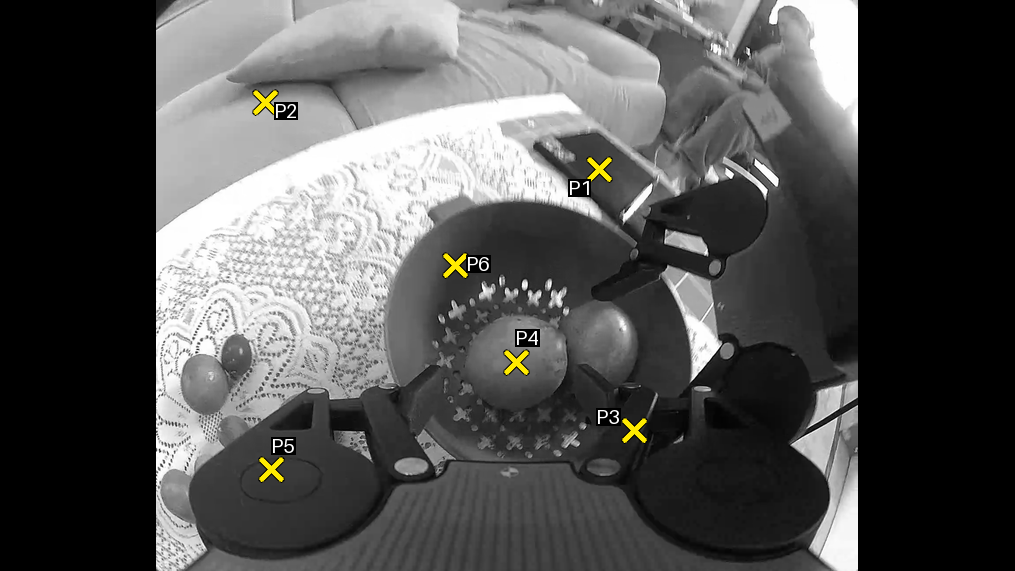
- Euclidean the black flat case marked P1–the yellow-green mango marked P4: 0.326 m
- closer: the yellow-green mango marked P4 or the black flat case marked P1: The yellow-green mango
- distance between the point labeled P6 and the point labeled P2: 0.523 m
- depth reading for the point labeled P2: 0.380 m
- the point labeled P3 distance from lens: 0.075 m
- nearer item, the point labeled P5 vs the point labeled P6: The point labeled P5
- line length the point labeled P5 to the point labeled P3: 0.086 m
